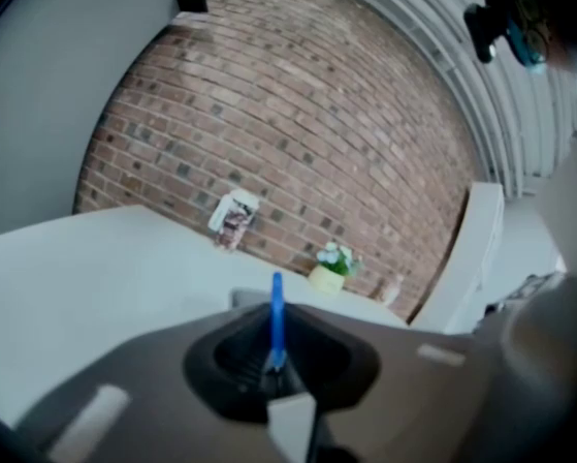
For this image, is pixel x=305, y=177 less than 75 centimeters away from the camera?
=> yes
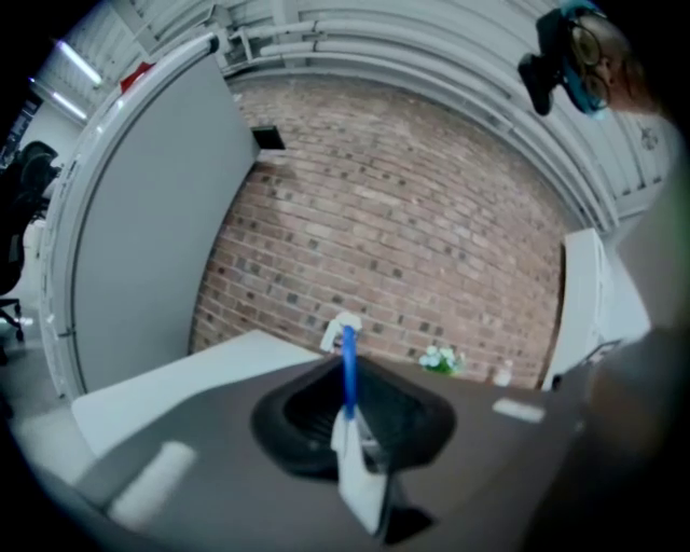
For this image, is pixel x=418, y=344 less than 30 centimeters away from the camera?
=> no
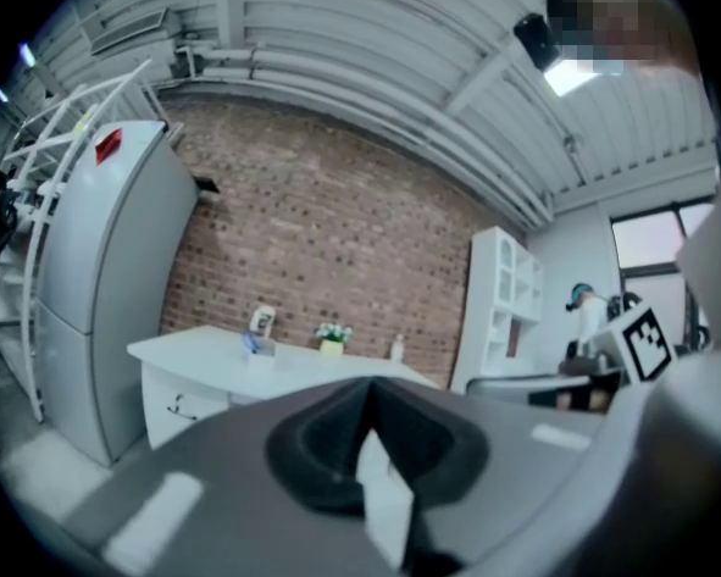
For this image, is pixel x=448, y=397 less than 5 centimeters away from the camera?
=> no
